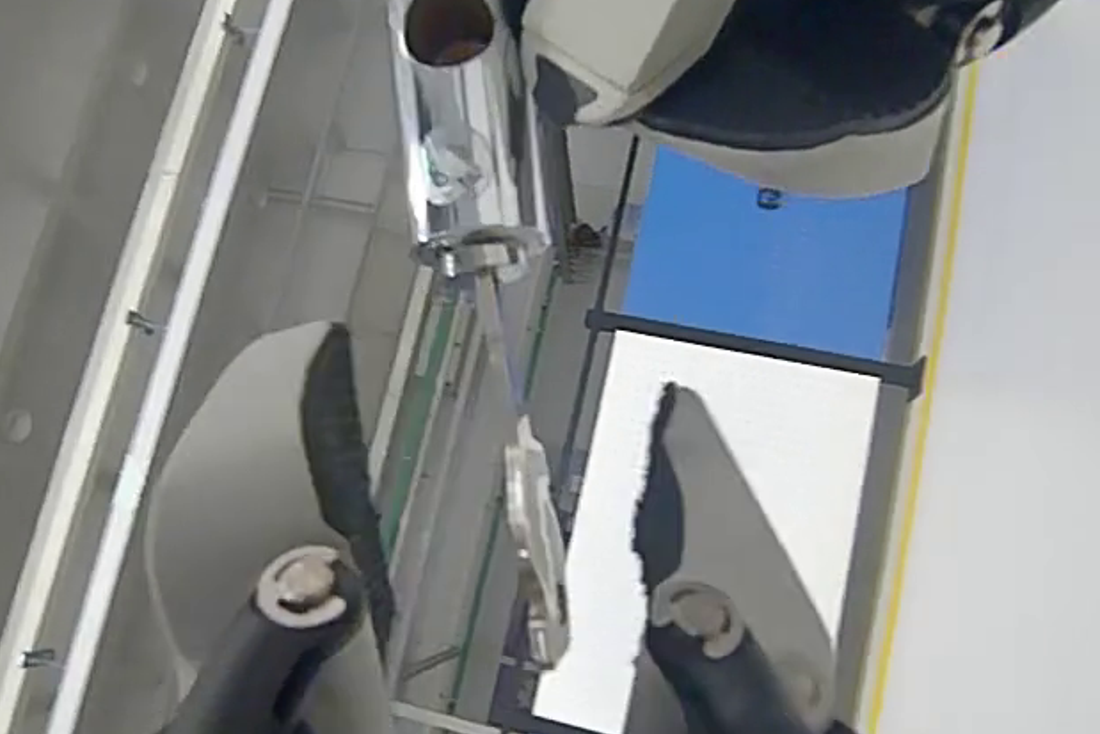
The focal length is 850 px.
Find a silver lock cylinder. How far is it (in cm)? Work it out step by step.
Position in the image: (443, 48)
Opposite edges: (391, 67), (516, 51)
Size in the image = sqrt((516 - 391)**2 + (67 - 51)**2) = 126 px
Actual size ~ 1.6 cm
Depth = focal length * actual size / size in the image = 850 * 1.6 / 126 = 10.8 cm
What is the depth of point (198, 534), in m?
0.100
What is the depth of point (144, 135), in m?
4.365
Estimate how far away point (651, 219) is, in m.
3.103
